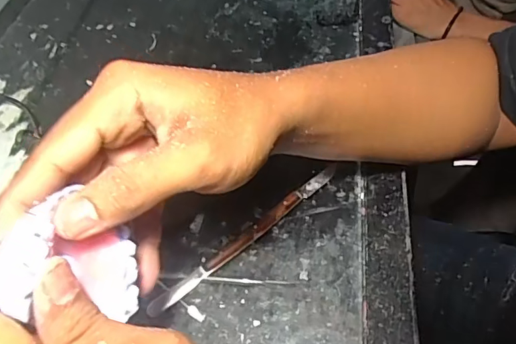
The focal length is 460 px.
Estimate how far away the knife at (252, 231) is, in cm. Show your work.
Edge pixels: (147, 315), (335, 168)
Actual size across the view ≈ 18.0 cm
Apparent size = √((335 − 147)² + (315 − 168)²) = 239 px
Distance from the camera = focal length × actual size / apparent size = 460 × 18.0 / 239 = 34.6 cm
